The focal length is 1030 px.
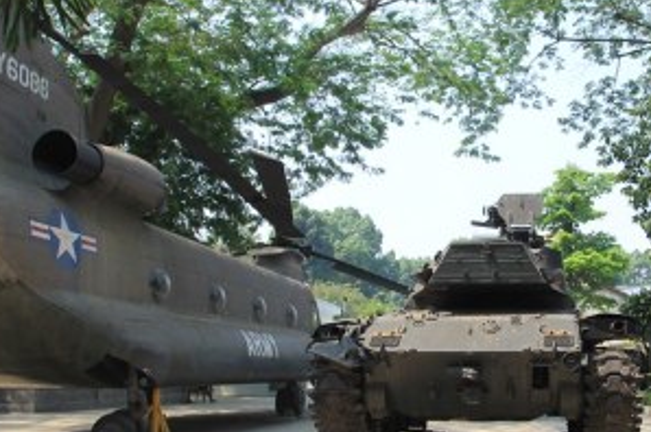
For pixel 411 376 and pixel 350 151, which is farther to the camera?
pixel 350 151

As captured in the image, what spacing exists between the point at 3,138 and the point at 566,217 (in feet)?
102

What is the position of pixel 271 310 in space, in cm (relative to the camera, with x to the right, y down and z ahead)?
(-86, 157, 1719)

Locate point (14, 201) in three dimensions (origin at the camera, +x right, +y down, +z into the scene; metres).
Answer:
(-2.80, -0.12, 9.83)

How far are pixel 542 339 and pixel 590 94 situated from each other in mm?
13160

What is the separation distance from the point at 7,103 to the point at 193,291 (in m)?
4.05

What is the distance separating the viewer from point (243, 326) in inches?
607

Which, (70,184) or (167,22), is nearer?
(70,184)

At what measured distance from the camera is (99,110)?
17354 mm

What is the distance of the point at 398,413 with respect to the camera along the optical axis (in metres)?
9.12

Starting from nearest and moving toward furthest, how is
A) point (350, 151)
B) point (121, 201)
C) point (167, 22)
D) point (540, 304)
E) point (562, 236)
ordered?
point (540, 304)
point (121, 201)
point (167, 22)
point (350, 151)
point (562, 236)

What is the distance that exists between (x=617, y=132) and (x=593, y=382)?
12.0 m

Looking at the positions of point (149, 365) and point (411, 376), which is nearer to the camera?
point (411, 376)

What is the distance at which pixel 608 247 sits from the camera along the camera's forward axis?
3928cm

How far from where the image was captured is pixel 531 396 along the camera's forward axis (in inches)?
325

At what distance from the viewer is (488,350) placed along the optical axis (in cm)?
825

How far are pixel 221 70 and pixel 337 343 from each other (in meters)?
11.4

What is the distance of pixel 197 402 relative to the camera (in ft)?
81.5

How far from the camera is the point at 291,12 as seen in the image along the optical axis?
2137 cm

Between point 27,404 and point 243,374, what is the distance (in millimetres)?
7409

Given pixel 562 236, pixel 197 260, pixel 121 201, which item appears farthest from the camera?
pixel 562 236

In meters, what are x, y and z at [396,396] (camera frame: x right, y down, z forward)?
(0.60, 1.51, 8.62)

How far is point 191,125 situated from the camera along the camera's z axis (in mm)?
18929
